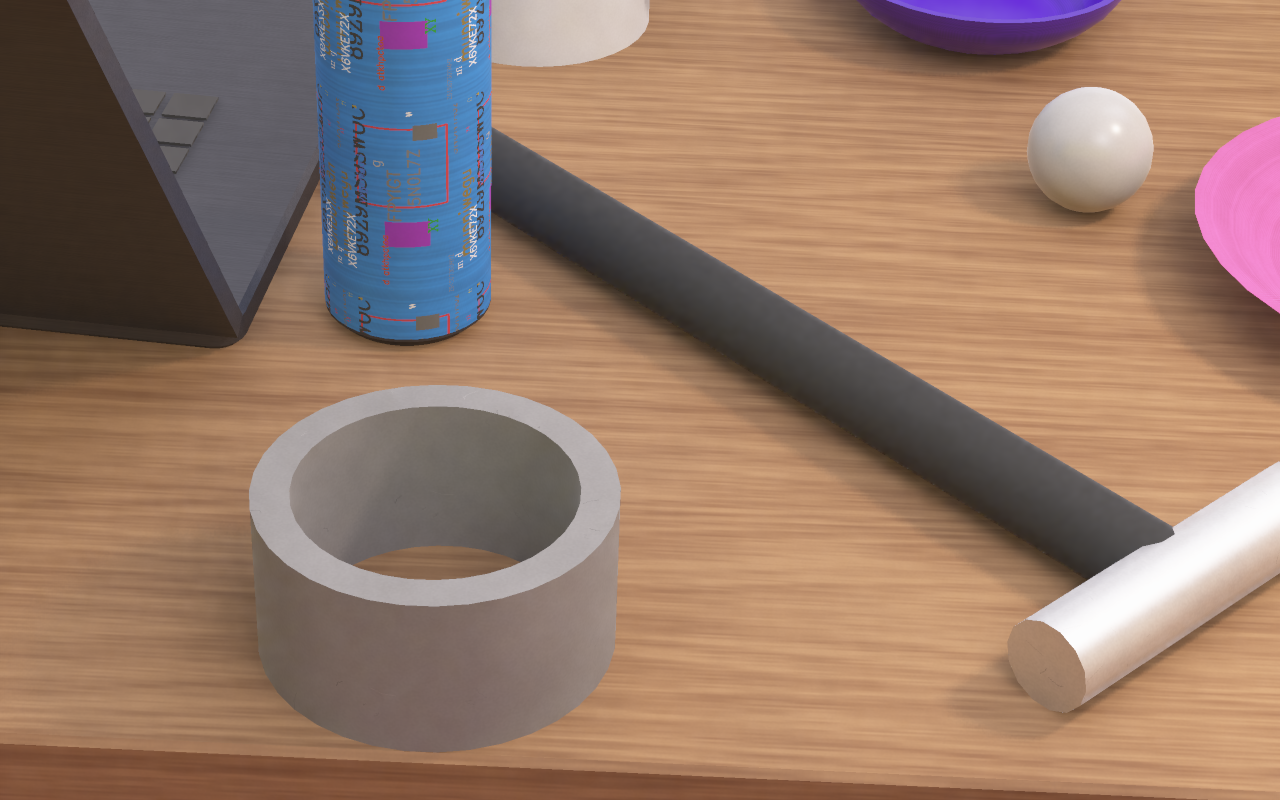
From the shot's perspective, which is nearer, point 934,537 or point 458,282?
point 934,537

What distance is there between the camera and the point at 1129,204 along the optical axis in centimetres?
91.9

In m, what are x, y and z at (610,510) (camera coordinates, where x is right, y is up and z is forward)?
(-0.008, -0.029, 0.684)

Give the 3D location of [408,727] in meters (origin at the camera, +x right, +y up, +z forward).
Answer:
(-0.059, -0.083, 0.672)

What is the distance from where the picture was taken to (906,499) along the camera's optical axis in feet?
2.535

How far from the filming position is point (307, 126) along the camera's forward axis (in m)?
0.921

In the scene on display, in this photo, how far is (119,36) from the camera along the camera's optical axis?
97.2 cm

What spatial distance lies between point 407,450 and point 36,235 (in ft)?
0.431

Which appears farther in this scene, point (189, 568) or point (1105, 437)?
point (1105, 437)

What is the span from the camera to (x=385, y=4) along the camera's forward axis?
75.9 cm

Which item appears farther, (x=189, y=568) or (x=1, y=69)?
(x=189, y=568)

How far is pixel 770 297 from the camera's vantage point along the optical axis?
81.4 centimetres

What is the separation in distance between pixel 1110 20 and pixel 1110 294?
205mm

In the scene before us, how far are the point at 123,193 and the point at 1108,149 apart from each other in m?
0.340

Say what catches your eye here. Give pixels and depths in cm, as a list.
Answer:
- hammer [932, 440]: 76.3 cm

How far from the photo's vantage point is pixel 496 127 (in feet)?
3.116

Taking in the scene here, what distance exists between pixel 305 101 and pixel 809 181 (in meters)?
0.181

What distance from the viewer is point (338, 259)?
819 mm
